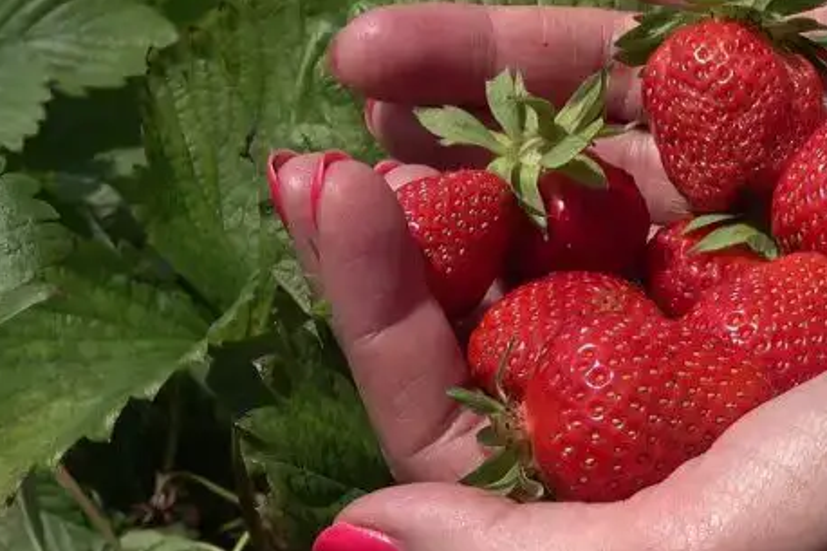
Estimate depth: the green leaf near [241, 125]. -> Approximately 52.6 centimetres
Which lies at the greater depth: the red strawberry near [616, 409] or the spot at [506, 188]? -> The spot at [506, 188]
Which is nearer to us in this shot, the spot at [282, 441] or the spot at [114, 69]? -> The spot at [282, 441]
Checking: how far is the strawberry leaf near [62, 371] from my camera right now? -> Approximately 46.8 centimetres
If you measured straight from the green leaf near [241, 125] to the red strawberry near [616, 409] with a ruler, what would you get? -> Approximately 13.3 centimetres
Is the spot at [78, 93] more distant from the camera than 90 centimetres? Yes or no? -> No
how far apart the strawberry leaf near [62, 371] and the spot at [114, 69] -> Approximately 14.4 centimetres
